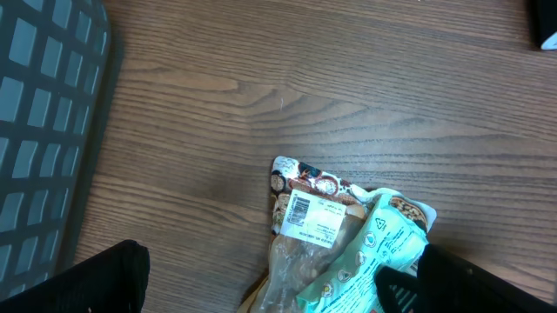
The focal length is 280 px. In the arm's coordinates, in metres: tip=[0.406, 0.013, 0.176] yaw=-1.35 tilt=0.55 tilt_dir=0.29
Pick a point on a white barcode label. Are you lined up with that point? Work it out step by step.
White barcode label: pixel (314, 214)
Going straight down, the gripper lands at: (285, 212)
Offset right in the picture ≈ 0.025 m
Offset up in the picture ≈ 0.000 m
Picture right, in the arm's axes = (cos(yaw), sin(yaw)) = (cos(-1.35), sin(-1.35)) = (0.219, -0.976)
Picture up, in the arm's axes = (-sin(yaw), cos(yaw)) = (0.976, 0.219)
Move = offset right × picture right + offset up × picture up = 0.025 × (0.219, -0.976) + 0.000 × (0.976, 0.219) = (0.005, -0.024) m
Target = tip + move = (0.406, 0.013) + (0.005, -0.024) = (0.411, -0.011) m
Distance to move = √(0.005² + (-0.024)²) = 0.025 m
Lined up (within 0.02 m)? 0.025 ≥ 0.02, so no
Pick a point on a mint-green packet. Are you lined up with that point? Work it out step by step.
Mint-green packet: pixel (387, 244)
Going straight down, the gripper lands at: (285, 212)
Offset right in the picture ≈ 0.084 m
Offset up in the picture ≈ -0.024 m
Picture right, in the arm's axes = (cos(yaw), sin(yaw)) = (cos(-1.35), sin(-1.35)) = (0.219, -0.976)
Picture up, in the arm's axes = (-sin(yaw), cos(yaw)) = (0.976, 0.219)
Move = offset right × picture right + offset up × picture up = 0.084 × (0.219, -0.976) + (-0.024) × (0.976, 0.219) = (-0.005, -0.087) m
Target = tip + move = (0.406, 0.013) + (-0.005, -0.087) = (0.401, -0.074) m
Distance to move = √((-0.005)² + (-0.087)²) = 0.087 m
Lined up (within 0.02 m)? 0.087 ≥ 0.02, so no
